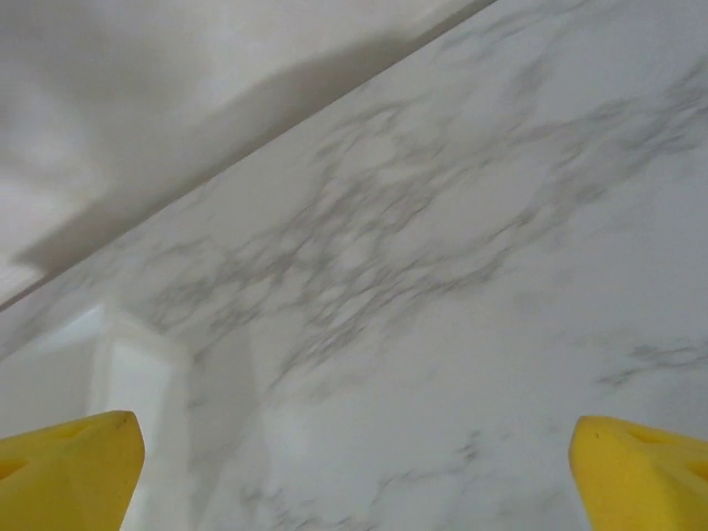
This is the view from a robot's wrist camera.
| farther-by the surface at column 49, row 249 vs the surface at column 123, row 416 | 44 centimetres |
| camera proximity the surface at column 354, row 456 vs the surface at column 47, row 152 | the surface at column 354, row 456 |
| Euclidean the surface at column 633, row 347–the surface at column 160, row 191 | 48 centimetres |
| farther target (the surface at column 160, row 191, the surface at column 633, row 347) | the surface at column 160, row 191 |
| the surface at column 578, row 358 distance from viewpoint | 21 centimetres |
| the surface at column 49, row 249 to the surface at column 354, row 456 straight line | 49 centimetres |
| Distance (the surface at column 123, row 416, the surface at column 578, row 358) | 20 centimetres |
